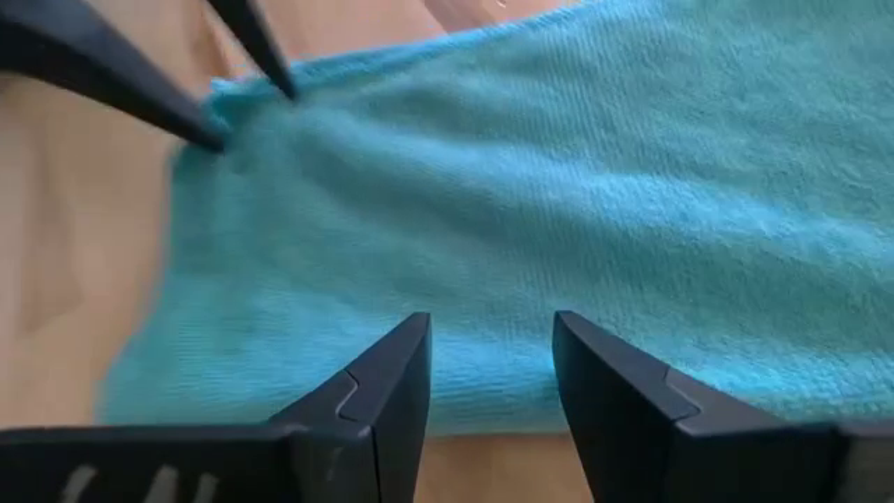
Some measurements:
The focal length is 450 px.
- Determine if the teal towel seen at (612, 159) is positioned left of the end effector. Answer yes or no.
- No.
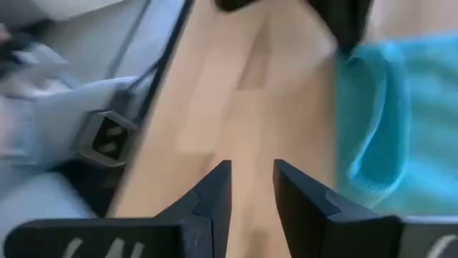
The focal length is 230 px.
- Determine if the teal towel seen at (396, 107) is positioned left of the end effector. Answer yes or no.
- No.
